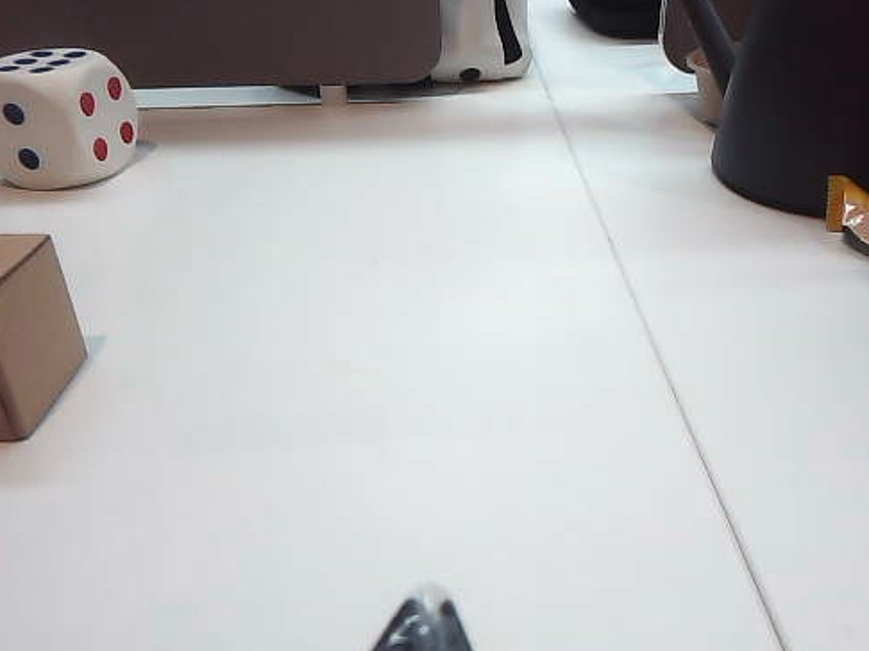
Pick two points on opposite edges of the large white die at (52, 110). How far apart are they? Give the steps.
Physical size ≈ 10.1 cm
Edges: (52, 49), (52, 188)
Size in the image = 188 − 49 = 139 px
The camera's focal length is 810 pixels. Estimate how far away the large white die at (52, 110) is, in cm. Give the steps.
Distance = focal length × physical size / size in the image = 810 × 10.1 / 139 = 58.9 cm
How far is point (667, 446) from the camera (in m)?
0.339
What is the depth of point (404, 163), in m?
0.615
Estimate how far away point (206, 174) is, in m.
0.599
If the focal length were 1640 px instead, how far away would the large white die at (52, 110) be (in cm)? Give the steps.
Distance = focal length × physical size / size in the image = 1640 × 10.1 / 139 = 119.2 cm
